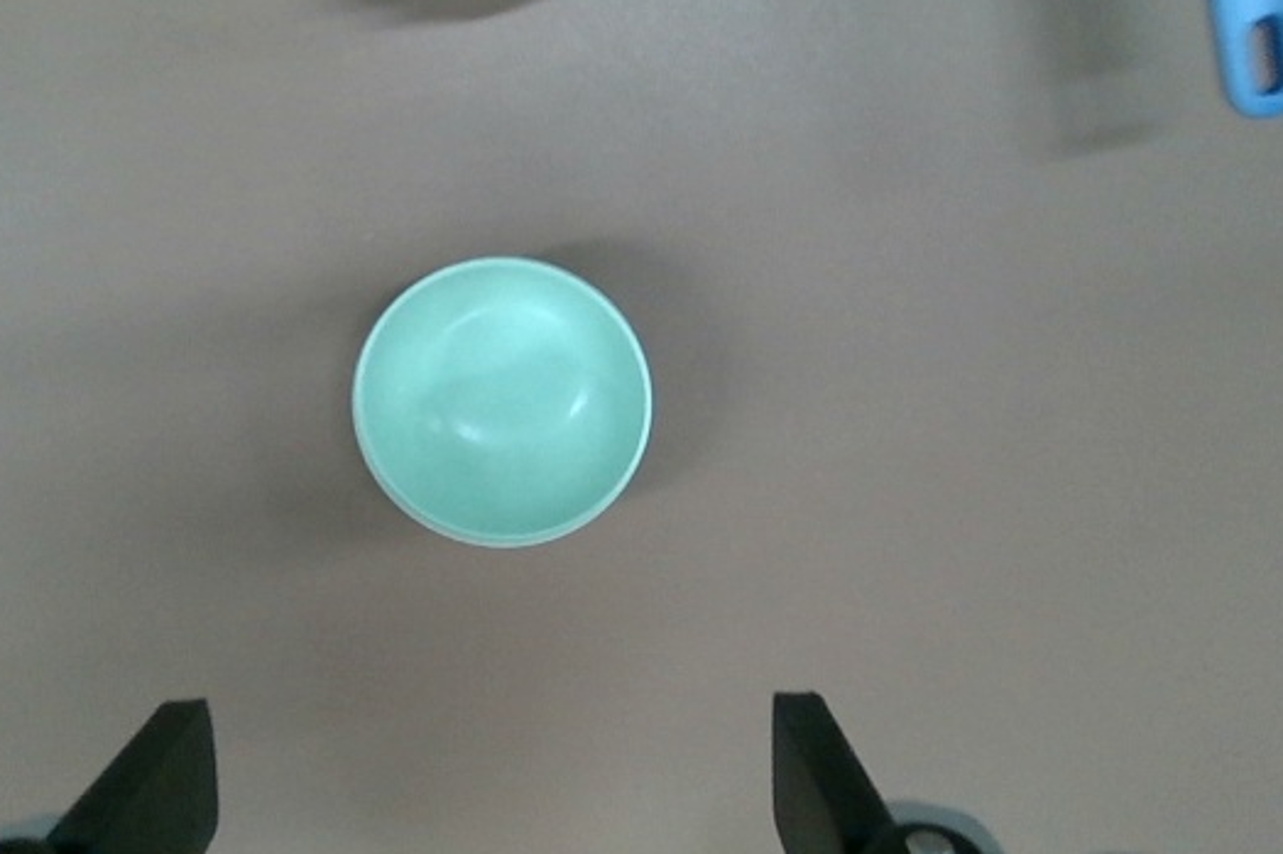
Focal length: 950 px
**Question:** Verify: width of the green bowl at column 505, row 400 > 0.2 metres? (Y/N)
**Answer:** N

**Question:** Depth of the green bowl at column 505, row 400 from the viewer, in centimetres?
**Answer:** 46.7 centimetres

